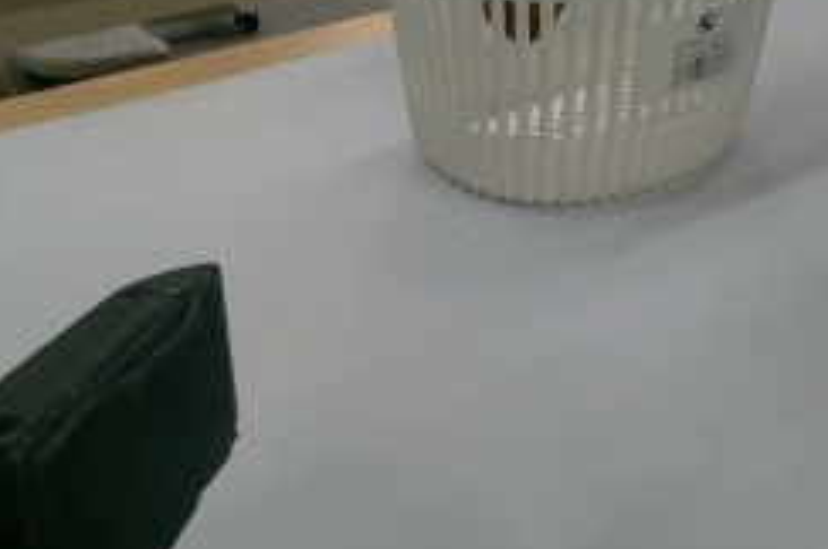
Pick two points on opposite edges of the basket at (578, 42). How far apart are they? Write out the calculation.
True span ~ 13.6 cm
Opposite edges: (394, 18), (760, 32)
Span in the image = sqrt((760 - 394)**2 + (32 - 18)**2) = 366 px
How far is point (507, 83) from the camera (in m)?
0.256
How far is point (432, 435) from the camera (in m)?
0.201
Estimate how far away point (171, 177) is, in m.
0.313
